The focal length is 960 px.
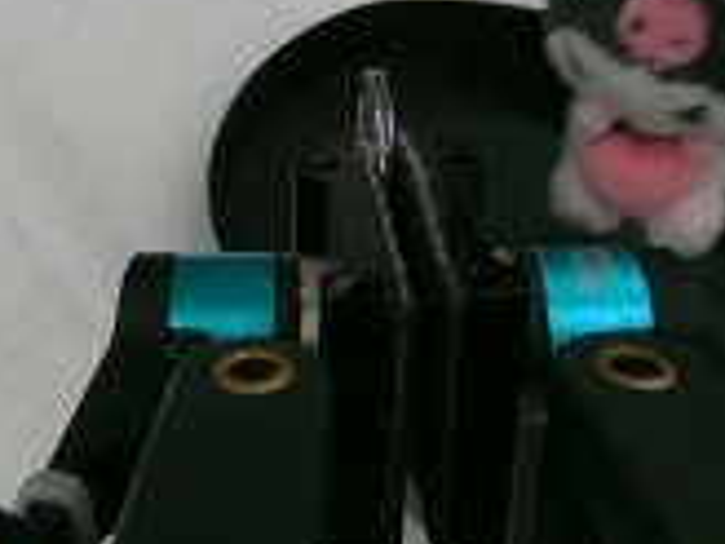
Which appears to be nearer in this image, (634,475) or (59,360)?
(634,475)

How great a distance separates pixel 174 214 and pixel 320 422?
26.9 centimetres

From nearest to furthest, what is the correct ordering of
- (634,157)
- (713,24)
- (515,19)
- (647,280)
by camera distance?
(647,280) < (713,24) < (634,157) < (515,19)

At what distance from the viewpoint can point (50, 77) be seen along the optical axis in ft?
1.180

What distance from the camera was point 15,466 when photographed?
280 mm

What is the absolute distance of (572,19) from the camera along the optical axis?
0.226 meters

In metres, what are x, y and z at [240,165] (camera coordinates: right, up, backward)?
(-0.043, 0.037, -0.330)

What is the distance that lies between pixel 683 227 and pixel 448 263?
19.4 centimetres

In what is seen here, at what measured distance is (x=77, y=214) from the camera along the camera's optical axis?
0.326 meters

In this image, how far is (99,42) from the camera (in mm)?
369

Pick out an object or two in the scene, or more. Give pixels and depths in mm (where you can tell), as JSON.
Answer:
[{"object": "small silvery clip", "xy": [373, 112]}, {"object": "tray", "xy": [276, 126], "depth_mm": 341}, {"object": "toy", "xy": [674, 28], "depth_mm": 213}]

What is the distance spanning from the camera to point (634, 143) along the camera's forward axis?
0.250 metres

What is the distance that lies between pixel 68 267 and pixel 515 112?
0.165m

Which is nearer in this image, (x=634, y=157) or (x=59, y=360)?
(x=634, y=157)

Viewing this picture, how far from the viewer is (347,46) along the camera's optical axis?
1.126ft

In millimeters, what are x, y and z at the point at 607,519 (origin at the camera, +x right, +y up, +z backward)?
(16, -16, -66)

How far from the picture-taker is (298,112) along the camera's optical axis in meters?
0.345

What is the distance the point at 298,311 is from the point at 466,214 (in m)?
0.019
